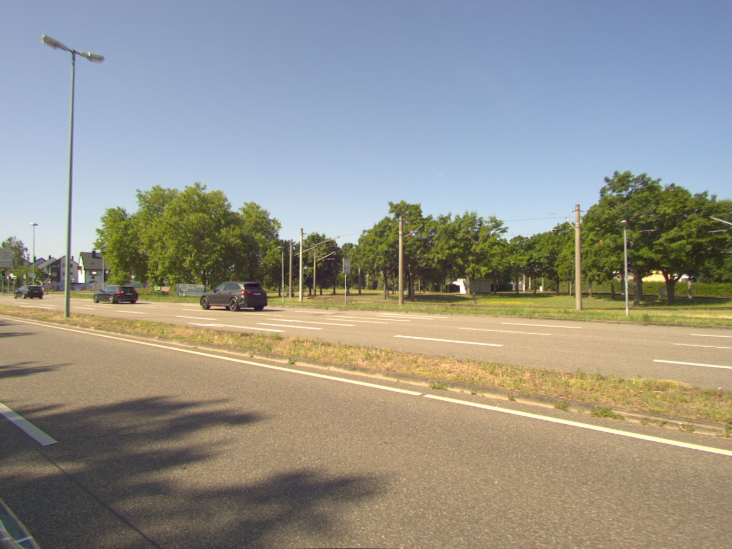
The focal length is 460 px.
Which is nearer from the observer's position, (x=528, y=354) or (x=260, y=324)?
(x=528, y=354)

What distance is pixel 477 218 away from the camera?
4358cm

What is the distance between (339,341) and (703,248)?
5140 cm

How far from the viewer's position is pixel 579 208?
102ft

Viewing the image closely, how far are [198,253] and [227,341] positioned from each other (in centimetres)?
4877

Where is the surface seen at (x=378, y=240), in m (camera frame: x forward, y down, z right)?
(48.14, -3.43, 1.28)

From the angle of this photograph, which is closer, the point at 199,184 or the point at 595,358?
the point at 595,358

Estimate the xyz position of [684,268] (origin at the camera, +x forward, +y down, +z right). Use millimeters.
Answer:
(46925, -621, 31747)

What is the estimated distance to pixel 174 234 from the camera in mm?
55605

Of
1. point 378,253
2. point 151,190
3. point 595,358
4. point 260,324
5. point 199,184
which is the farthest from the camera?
point 151,190

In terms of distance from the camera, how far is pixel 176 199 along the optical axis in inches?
2717

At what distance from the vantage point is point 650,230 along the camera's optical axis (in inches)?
1848

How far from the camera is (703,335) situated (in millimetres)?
14552

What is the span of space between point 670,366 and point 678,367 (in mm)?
127

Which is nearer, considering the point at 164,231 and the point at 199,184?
the point at 164,231

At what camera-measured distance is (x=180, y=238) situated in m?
55.4

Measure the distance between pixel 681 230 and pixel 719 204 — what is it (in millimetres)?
4238

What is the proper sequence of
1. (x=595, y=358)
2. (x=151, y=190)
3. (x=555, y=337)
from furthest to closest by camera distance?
1. (x=151, y=190)
2. (x=555, y=337)
3. (x=595, y=358)

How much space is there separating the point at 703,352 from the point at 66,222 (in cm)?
2043

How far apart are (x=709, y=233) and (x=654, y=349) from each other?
135 feet

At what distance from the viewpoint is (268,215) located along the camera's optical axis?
7360 cm

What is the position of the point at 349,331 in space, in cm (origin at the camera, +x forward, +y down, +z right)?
(1448, 175, -55)

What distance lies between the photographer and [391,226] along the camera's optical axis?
51.6 metres
